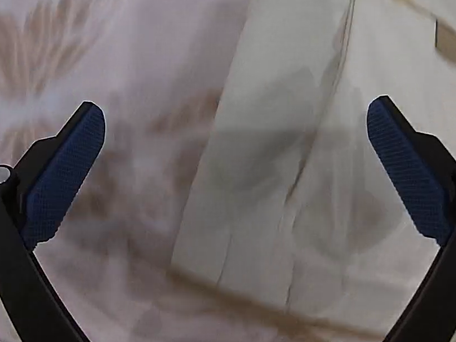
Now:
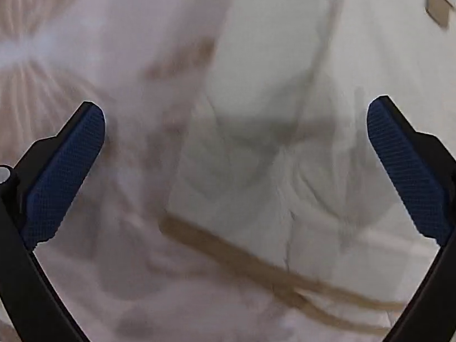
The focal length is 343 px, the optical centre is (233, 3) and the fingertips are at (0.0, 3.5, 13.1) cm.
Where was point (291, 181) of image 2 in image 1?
[294, 226]
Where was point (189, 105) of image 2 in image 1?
[195, 156]
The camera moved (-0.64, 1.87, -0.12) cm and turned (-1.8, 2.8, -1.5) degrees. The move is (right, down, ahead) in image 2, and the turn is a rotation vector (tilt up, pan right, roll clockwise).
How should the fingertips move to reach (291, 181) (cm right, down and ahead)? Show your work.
Same point in image 1: (294, 226)
Lens distortion: too large to triangulate
Depth ≈ 11.9 cm
Right of the camera ≈ 2.3 cm
Down from the camera ≈ 6.9 cm
Offset = (right, down, depth) - fingertips = (2.3, 6.9, 11.9) - (0.0, 3.5, 13.1) = (2.3, 3.4, -1.2) cm
Would closing now pinch that exact spot? no
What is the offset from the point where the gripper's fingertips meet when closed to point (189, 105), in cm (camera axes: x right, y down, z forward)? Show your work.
Same point in image 1: (195, 156)
Lens distortion: too large to triangulate
Depth ≈ 13.9 cm
Right of the camera ≈ -1.9 cm
Down from the camera ≈ 4.3 cm
Offset = (right, down, depth) - fingertips = (-1.9, 4.3, 13.9) - (0.0, 3.5, 13.1) = (-1.9, 0.8, 0.8) cm
Would closing now pinch that exact spot? maybe
